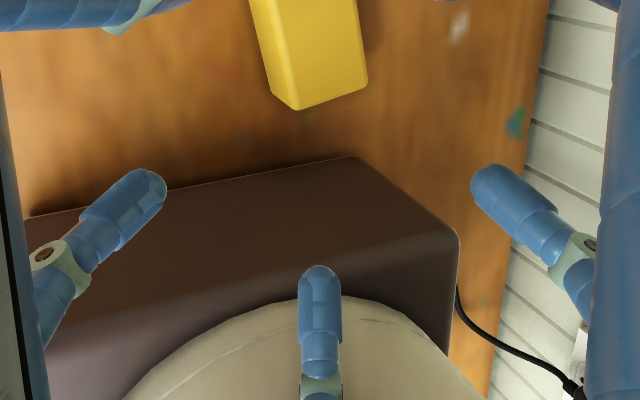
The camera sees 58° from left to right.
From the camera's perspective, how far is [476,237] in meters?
0.491

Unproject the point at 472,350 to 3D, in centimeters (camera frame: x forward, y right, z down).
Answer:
(55.4, 14.5, 14.3)

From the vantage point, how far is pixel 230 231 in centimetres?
30.0

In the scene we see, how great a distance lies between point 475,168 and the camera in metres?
0.458

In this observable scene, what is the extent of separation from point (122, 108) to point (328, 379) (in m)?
0.214

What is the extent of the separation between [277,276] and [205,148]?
125mm

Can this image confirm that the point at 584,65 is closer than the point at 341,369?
No

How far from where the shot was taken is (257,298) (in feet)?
0.854

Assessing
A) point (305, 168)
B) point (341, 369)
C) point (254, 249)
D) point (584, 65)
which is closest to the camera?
point (341, 369)

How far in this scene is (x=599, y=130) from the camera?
408 millimetres

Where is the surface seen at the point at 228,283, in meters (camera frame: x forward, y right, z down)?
(0.260, -0.041, 0.037)

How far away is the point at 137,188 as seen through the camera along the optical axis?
17.1cm

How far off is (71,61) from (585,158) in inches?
13.69

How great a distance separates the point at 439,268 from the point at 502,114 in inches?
7.68

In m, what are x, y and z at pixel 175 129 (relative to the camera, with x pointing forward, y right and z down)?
(0.346, -0.086, -0.042)

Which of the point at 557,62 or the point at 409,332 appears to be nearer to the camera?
the point at 409,332

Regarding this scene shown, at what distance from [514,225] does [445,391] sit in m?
0.096

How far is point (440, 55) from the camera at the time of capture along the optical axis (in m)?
0.401

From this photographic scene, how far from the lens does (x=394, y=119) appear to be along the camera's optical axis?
407mm

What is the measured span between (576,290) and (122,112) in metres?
0.264

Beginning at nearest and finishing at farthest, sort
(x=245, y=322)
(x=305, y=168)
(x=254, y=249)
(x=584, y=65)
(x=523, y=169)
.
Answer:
(x=245, y=322) < (x=254, y=249) < (x=305, y=168) < (x=584, y=65) < (x=523, y=169)

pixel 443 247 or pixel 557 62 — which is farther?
pixel 557 62

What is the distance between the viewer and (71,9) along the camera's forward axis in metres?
0.088
